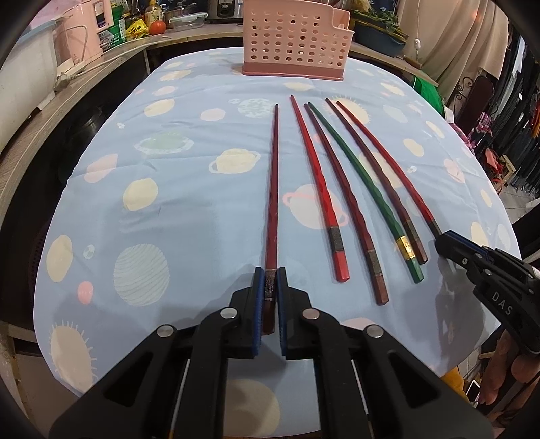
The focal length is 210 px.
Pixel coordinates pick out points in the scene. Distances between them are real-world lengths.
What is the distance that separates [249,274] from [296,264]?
0.031 metres

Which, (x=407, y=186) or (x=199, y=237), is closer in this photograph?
(x=199, y=237)

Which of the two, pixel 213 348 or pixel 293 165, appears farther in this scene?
pixel 293 165

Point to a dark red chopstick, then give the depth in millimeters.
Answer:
(375,162), 185 millimeters

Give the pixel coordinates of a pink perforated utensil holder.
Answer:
[297, 40]

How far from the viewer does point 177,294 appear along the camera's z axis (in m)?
0.115

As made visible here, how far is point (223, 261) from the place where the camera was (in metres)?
0.130

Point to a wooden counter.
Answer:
[68,98]

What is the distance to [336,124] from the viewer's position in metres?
0.218

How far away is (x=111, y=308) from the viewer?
10.3 centimetres

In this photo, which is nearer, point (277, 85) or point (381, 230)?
point (381, 230)

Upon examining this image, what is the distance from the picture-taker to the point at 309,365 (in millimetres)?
99

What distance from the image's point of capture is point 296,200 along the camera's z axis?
0.517ft

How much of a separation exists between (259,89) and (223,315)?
283 mm

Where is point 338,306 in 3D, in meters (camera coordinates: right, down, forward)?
(0.043, 0.055, 0.119)

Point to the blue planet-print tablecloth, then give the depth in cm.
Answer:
(189, 209), 14.7 cm

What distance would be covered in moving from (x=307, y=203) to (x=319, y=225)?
21 mm

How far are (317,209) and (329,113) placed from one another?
15.0 cm

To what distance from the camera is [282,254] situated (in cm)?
13.5

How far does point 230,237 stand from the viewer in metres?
0.138

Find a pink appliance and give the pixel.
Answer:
(84, 30)

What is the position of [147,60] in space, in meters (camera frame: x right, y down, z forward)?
(-0.384, -0.496, 0.417)
